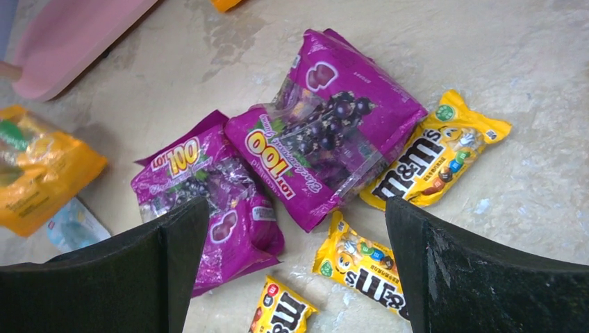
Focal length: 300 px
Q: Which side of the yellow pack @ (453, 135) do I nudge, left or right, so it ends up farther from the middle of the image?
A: Left.
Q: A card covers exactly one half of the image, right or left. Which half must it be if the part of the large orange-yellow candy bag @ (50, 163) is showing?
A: Right.
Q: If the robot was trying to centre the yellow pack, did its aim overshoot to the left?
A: Yes.
